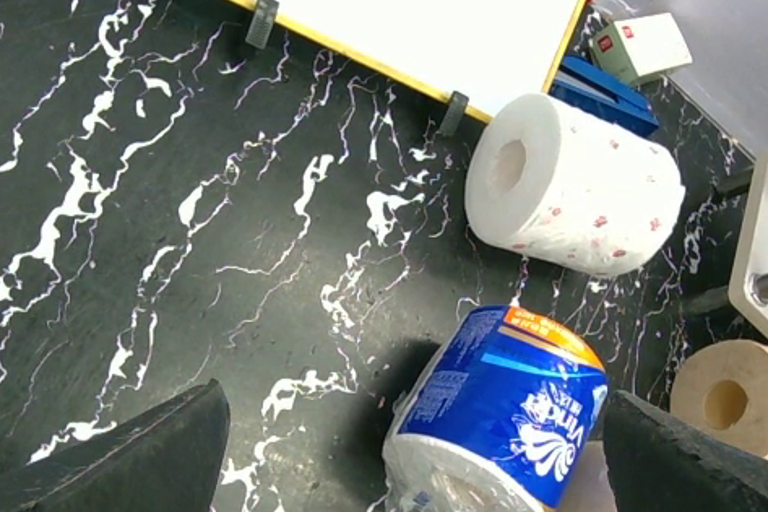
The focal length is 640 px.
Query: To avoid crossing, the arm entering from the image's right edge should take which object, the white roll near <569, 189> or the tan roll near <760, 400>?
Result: the tan roll
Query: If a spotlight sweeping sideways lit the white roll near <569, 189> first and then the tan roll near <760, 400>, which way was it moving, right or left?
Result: right
